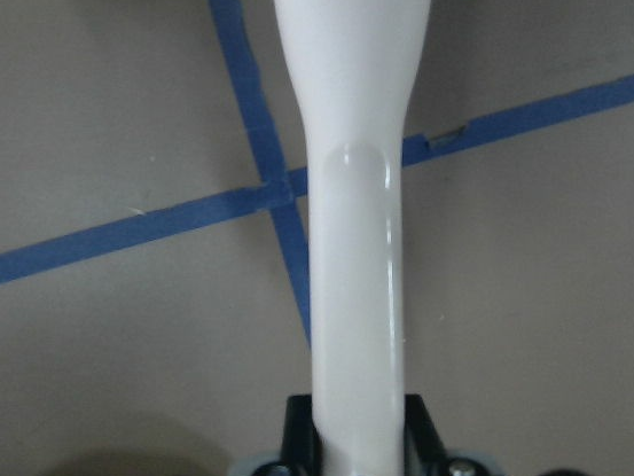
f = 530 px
[request] What distance is point (204, 302) from the camera at? Give it in cm. Format: JSON
[reply] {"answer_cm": 19.3}
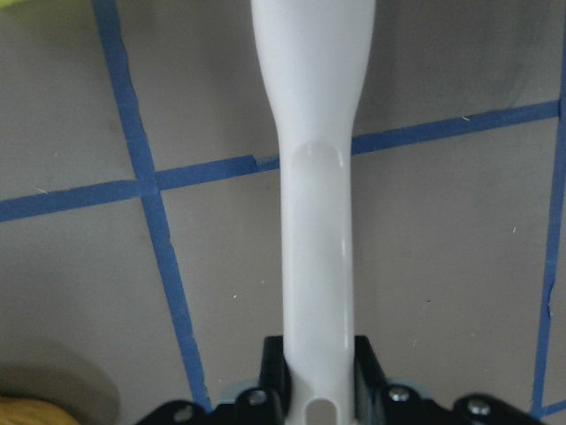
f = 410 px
[request] What distance is point (128, 28) from the camera at? Give it in cm. Format: JSON
[reply] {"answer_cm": 18.1}
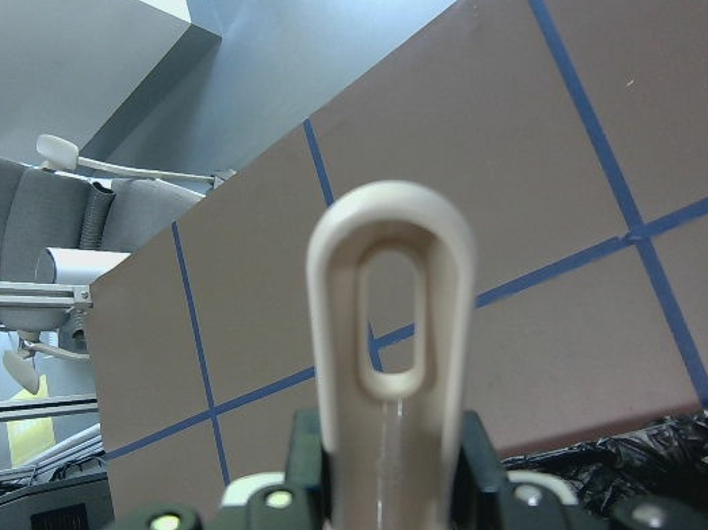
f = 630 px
[request] What distance is point (18, 165) from the camera at? Give it in cm. Format: JSON
[reply] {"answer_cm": 151.2}
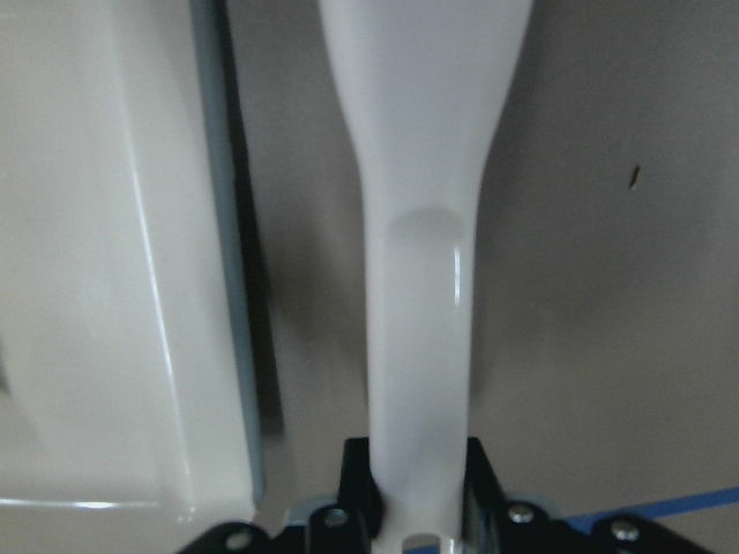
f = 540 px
[request] What distance is point (677, 167) from the camera at? Give it in cm. Format: JSON
[reply] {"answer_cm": 15.6}
